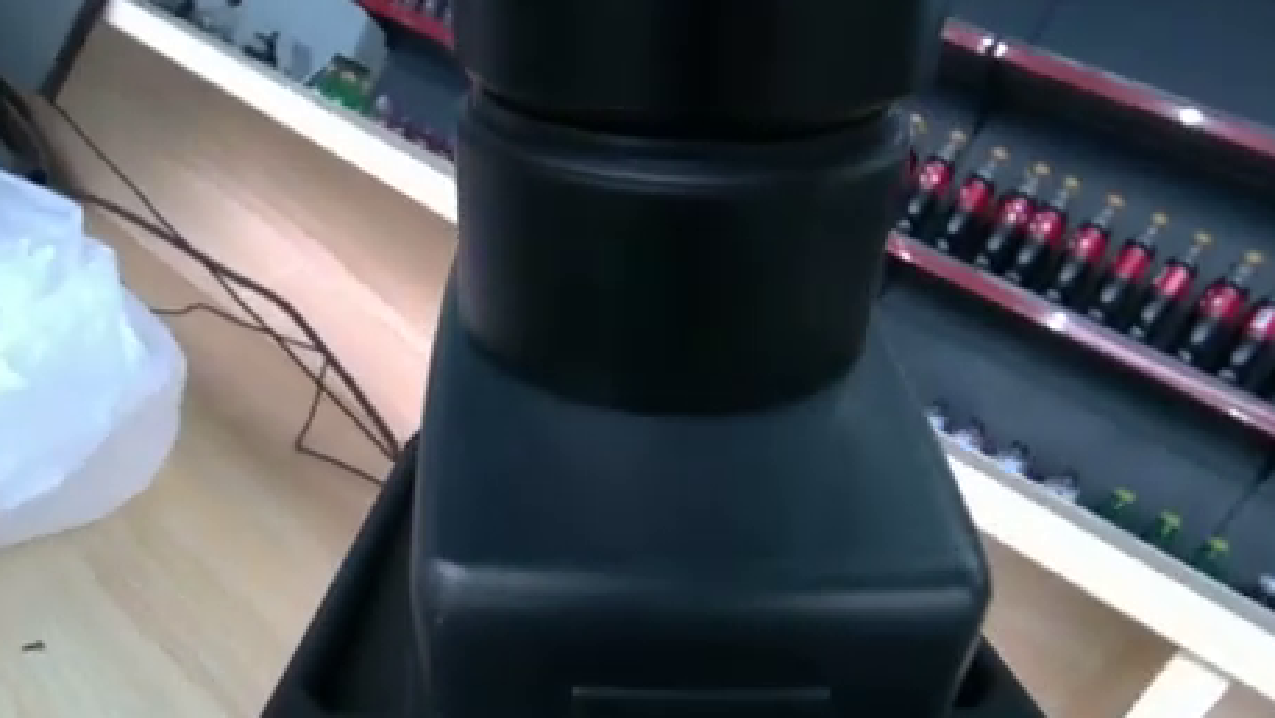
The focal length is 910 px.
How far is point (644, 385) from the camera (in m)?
0.060
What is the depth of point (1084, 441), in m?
1.586
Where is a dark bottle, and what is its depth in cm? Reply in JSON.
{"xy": [1212, 332], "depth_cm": 147.7}
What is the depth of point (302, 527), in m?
0.434
